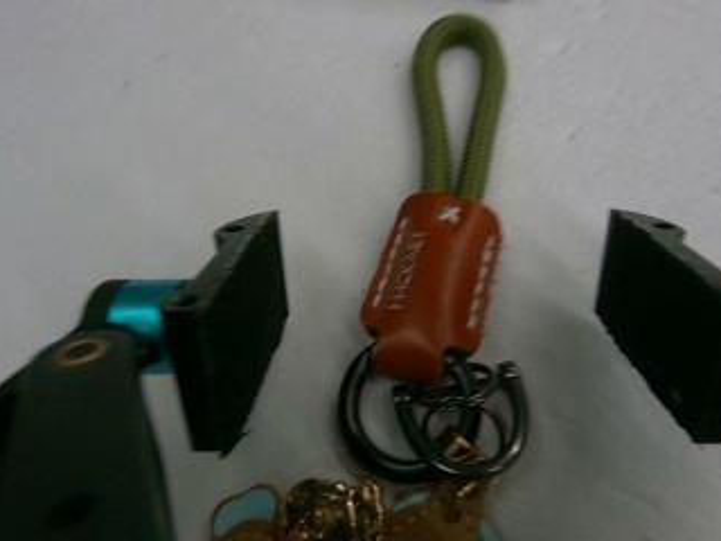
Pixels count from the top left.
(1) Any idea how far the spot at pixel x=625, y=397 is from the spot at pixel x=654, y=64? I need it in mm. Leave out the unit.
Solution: 98
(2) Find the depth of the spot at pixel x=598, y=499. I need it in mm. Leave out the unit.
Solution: 88
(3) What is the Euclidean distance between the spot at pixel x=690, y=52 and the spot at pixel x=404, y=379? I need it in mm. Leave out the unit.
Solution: 127
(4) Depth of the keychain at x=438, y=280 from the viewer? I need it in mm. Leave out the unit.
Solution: 100
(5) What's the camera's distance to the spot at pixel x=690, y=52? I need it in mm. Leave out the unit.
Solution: 134
